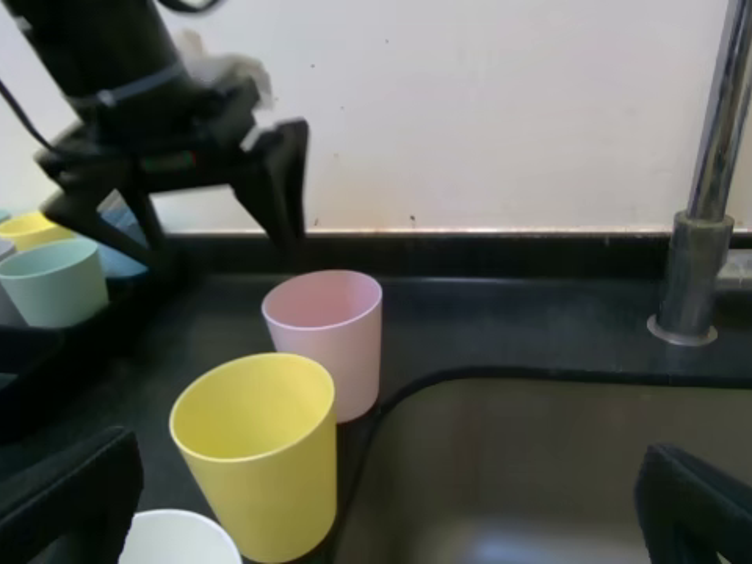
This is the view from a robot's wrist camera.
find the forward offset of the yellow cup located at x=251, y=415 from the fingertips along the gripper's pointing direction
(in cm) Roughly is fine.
Around 13 cm to go.
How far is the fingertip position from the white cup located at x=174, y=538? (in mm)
approx 134 mm
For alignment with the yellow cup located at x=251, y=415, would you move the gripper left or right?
The answer is left.
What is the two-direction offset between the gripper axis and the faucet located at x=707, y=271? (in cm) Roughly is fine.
Aligning the claw with the faucet located at x=707, y=271 in the end effector's frame takes 22 cm to the right and 9 cm down.
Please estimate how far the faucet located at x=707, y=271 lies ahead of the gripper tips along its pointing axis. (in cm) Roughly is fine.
25 cm.
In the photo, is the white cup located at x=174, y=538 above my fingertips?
No.
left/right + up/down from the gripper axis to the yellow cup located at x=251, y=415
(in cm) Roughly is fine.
You'd move 8 cm to the left and 11 cm down.
